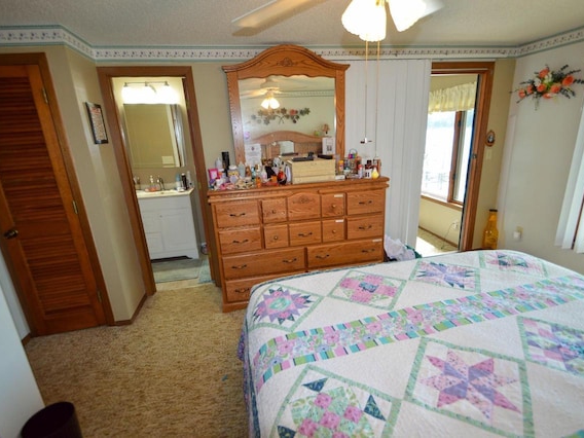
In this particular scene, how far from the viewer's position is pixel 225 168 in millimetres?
2645

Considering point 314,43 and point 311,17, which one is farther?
point 314,43

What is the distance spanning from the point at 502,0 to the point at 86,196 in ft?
10.6

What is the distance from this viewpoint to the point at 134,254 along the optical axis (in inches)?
109

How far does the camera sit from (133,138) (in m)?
3.69

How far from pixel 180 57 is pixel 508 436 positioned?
3059 mm

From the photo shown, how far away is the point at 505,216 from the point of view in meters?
3.24

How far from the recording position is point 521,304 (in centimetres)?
131

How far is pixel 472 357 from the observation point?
3.38ft

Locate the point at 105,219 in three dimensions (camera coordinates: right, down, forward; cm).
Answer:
(-151, 0, 226)

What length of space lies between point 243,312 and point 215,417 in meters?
1.01

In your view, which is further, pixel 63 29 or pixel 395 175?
pixel 395 175

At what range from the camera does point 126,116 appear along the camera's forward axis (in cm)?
360

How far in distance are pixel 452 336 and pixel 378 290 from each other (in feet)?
1.37

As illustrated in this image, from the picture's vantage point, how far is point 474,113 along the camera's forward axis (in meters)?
3.14

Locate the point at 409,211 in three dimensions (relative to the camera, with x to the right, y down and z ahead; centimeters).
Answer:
(135, -9, 320)

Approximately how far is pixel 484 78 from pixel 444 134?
1156 millimetres

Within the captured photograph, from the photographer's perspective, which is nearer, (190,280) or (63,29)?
(63,29)

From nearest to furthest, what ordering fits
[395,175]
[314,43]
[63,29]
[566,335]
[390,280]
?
[566,335] → [390,280] → [63,29] → [314,43] → [395,175]

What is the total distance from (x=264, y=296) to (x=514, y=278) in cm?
138

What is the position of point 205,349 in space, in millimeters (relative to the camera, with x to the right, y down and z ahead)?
(-669, 1000, 2151)

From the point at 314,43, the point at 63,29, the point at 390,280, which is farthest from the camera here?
the point at 314,43

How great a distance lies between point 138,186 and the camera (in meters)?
3.82
